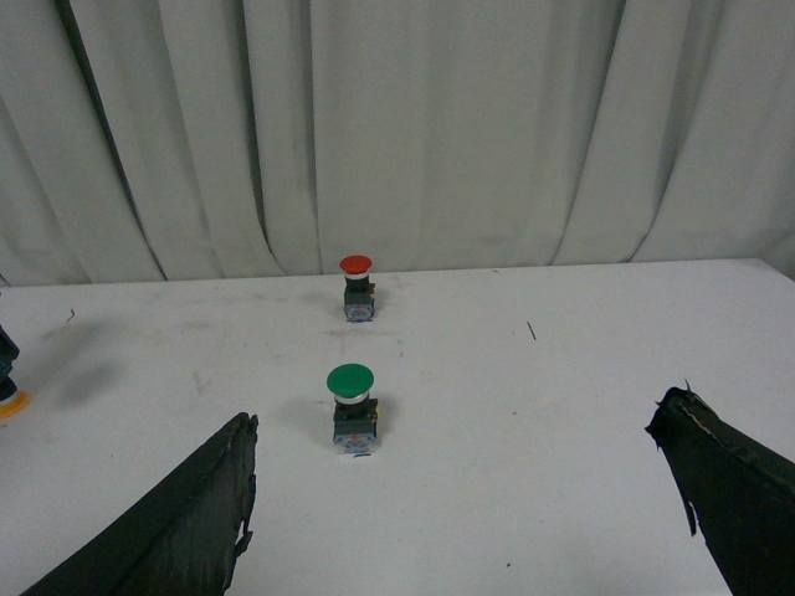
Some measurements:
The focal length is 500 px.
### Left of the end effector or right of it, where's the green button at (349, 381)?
left

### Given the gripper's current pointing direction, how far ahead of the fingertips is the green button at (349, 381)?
around 23.9cm

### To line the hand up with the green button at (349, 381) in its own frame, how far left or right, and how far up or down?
4.8cm to the left and 18.5cm down

